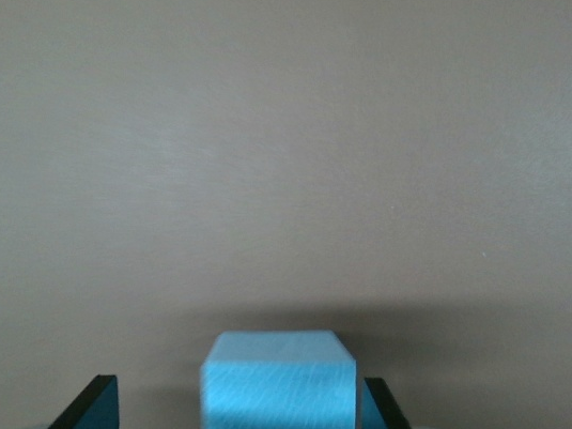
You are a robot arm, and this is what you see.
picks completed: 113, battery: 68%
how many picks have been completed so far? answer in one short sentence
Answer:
113 picks have been completed so far.
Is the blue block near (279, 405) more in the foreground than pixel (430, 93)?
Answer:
yes
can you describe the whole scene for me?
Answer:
a plain greyish-beige surface fills most of the view, with soft light and a shadow near the bottom. a bright blue block-like object sits at the bottom edge, cut off by the frame, with dark gripper fingertips on either side of it.
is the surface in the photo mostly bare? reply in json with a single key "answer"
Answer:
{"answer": "yes"}
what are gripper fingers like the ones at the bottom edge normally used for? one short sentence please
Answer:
they're used for grasping and holding objects.
